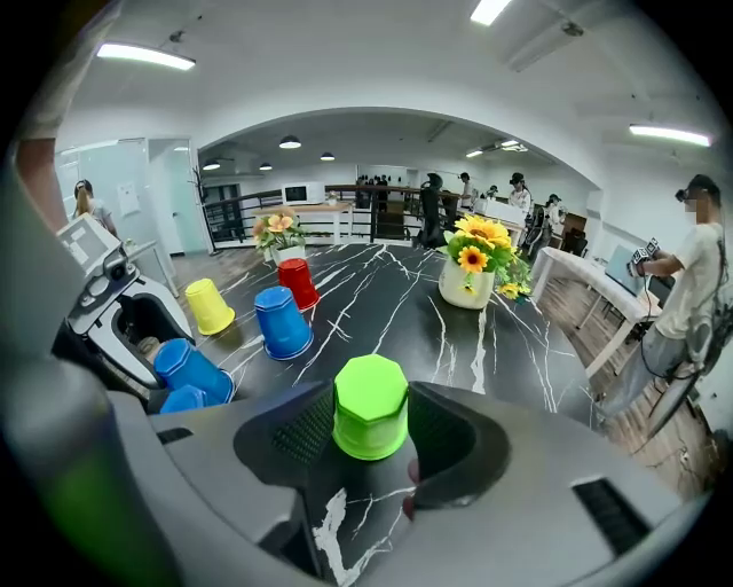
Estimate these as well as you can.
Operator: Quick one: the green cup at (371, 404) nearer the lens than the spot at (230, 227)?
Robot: Yes.
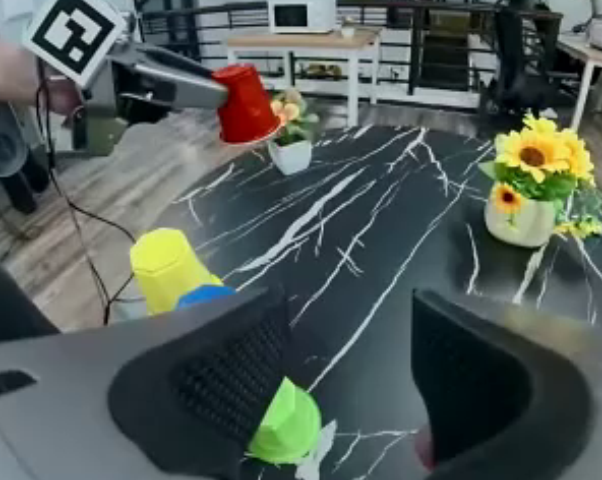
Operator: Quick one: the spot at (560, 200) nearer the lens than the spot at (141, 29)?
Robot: Yes.
